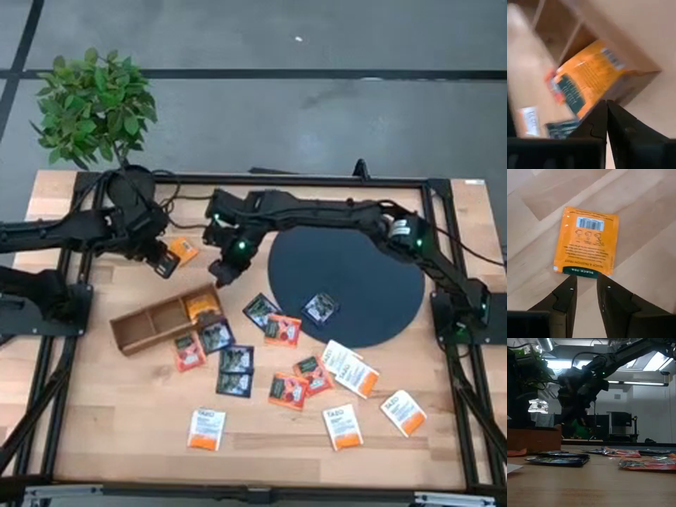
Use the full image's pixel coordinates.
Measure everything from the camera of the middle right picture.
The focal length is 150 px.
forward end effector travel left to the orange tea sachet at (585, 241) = 0.066 metres
